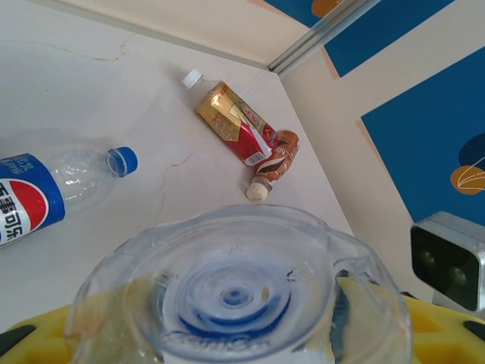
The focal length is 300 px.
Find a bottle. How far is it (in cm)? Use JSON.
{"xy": [74, 174], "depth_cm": 28.4}
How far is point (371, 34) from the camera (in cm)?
68.6
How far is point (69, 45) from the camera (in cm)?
36.7
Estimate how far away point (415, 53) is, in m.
0.640
